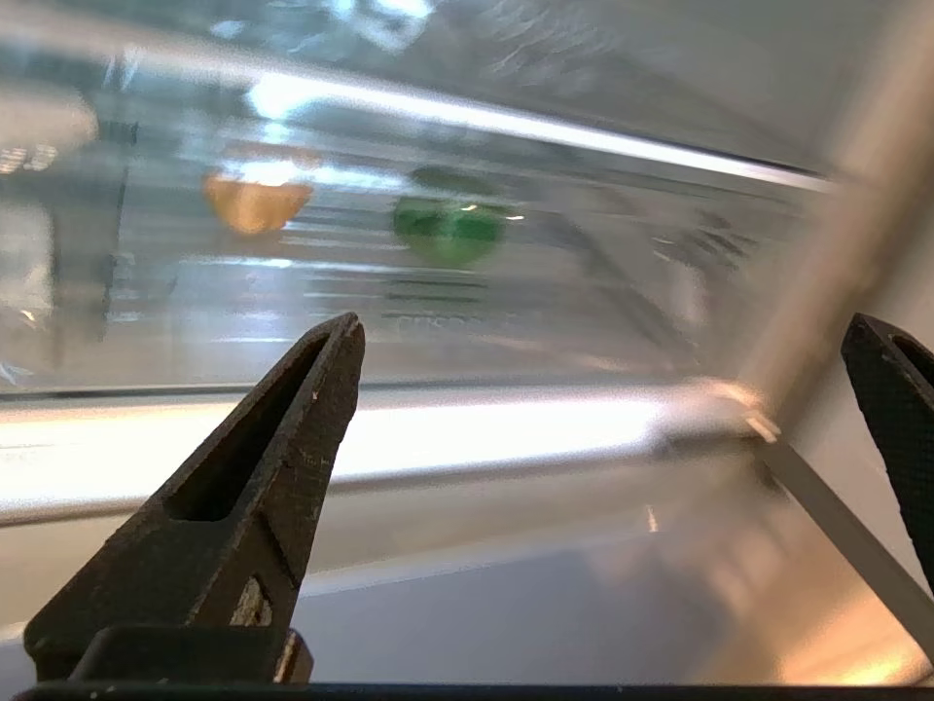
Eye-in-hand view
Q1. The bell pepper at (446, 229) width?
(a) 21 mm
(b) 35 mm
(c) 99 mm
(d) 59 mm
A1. (d) 59 mm

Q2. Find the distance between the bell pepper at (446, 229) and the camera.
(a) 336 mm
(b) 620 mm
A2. (a) 336 mm

